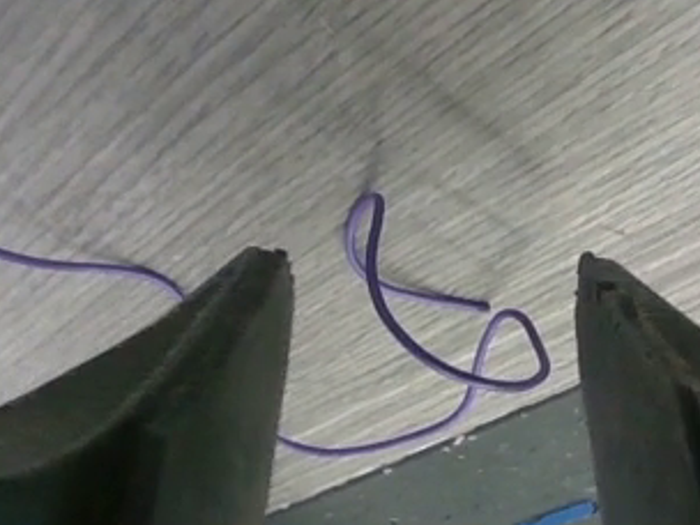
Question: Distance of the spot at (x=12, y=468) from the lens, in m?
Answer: around 0.066 meters

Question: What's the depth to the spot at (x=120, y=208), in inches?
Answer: around 7.1 inches

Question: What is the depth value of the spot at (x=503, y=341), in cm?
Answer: around 21.1 centimeters

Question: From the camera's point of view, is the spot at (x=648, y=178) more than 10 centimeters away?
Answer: yes

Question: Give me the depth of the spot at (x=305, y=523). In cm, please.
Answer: around 30.9 centimeters

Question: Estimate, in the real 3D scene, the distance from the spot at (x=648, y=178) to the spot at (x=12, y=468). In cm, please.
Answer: around 12.7 centimeters

